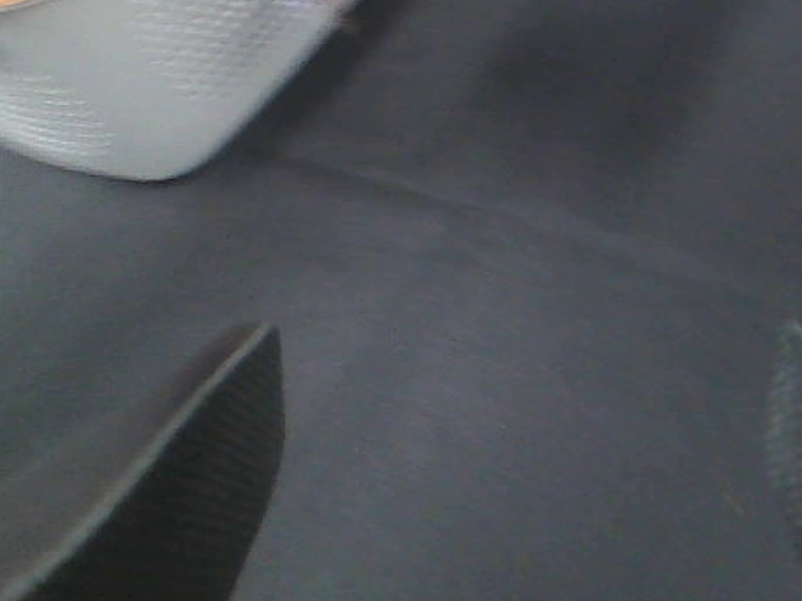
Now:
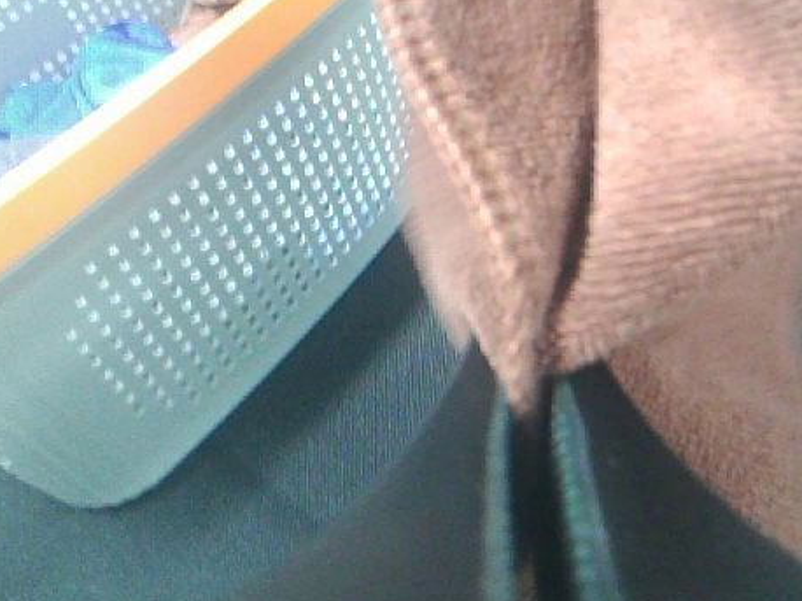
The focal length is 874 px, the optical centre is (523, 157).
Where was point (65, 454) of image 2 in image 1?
[133, 128]
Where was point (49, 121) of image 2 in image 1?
out of view
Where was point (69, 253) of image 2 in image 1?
out of view
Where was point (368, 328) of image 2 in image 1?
[330, 56]
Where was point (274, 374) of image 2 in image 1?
[267, 93]
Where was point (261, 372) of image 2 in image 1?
[258, 91]
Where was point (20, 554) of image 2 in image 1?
[107, 217]
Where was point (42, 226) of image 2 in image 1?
out of view
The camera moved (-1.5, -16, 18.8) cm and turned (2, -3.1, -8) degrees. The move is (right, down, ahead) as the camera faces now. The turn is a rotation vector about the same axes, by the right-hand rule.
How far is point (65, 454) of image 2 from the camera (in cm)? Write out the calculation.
Same point in image 1: (133, 128)
Lens distortion: small
With the camera's turn undone = (133, 128) rotated by (-2, 3.1, 8) degrees = (194, 109)
Shift in y = 109 - 454 = -345 px
Pixels from centre = 109 - 157 = -48 px
Depth = (focal length * move down - pixels from centre * move ahead) / shift = (874 * (-16) - (-48) * 18.8) / (-345) = (-13984 - (-902.4)) / (-345) = -13081.6 / (-345) = 37.9 cm
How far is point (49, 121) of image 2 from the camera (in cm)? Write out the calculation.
Same point in image 1: out of view, so can't triangulate
Estimated depth ~ 53.4 cm
